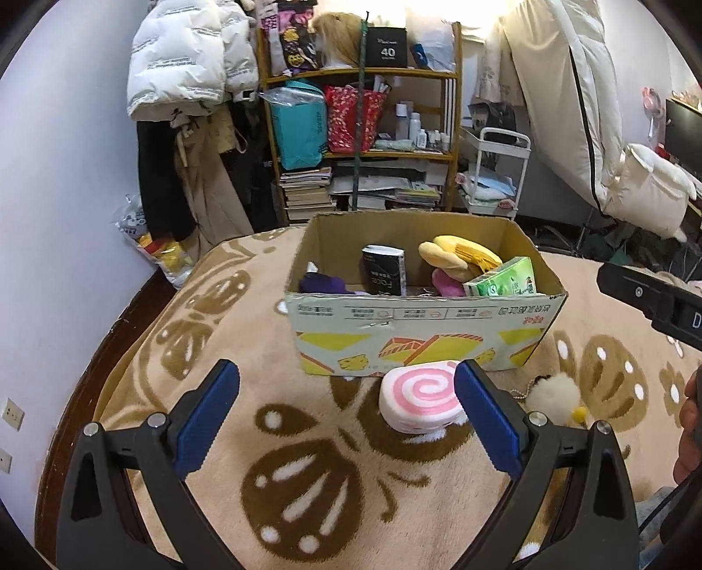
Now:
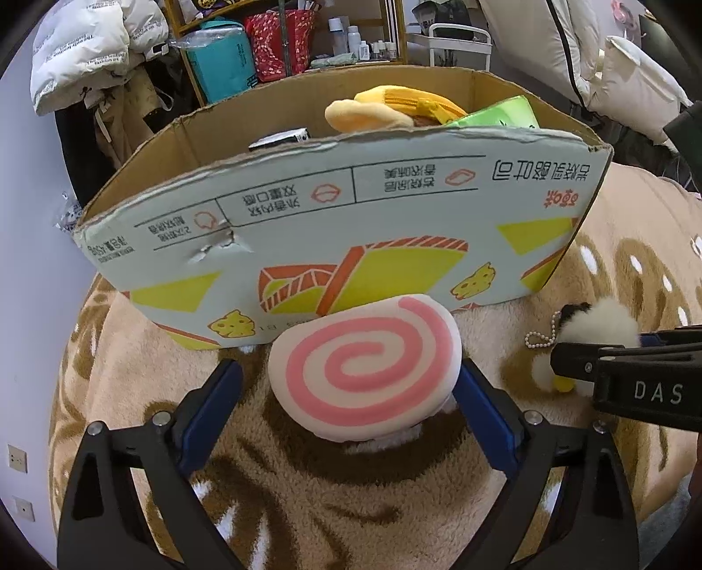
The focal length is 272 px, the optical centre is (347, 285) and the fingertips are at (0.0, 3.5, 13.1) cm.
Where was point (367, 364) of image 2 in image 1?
[431, 389]
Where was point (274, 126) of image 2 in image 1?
[379, 238]
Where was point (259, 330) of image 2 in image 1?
[367, 367]
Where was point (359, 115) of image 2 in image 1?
[441, 257]
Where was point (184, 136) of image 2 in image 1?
[317, 226]
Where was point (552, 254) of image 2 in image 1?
[528, 346]
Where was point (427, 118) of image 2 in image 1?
[475, 265]
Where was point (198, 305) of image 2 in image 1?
[343, 348]
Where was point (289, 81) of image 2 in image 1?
[396, 214]
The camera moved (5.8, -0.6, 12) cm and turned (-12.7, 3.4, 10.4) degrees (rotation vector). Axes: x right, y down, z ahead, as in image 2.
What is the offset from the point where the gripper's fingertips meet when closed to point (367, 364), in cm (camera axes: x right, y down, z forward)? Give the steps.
In image 1: (431, 389)
Lens distortion: too large to triangulate
Depth by eye ≈ 9.7 cm
Right of the camera = (x − centre x) × depth / focal length = (367 − 347) × 9.7 / 272 = 0.7 cm
Down from the camera = (y − centre y) × depth / focal length = (364 − 285) × 9.7 / 272 = 2.8 cm
From the fingertips = (right, down, depth) − fingertips = (0.7, 2.8, 9.7) − (0.0, 3.5, 13.1) = (0.7, -0.7, -3.4) cm
Would the fingertips close on that exact spot? maybe
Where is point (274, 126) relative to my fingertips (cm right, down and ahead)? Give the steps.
In image 1: (379, 238)
Lens distortion: too large to triangulate
Depth by eye ≈ 17.5 cm
Right of the camera ≈ -5.5 cm
Down from the camera ≈ -12.1 cm
From the fingertips = (right, down, depth) − fingertips = (-5.5, -12.1, 17.5) − (0.0, 3.5, 13.1) = (-5.5, -15.6, 4.4) cm
Would the fingertips close on that exact spot? no
